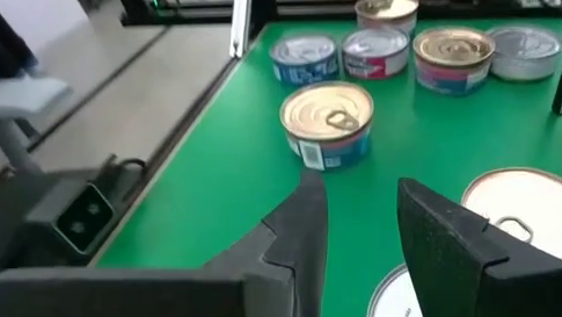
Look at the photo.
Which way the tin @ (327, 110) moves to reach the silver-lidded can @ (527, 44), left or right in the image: right.
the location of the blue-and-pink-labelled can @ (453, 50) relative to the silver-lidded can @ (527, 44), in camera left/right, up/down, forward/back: 8.9 centimeters left, 0.9 centimeters down and 0.8 centimeters back
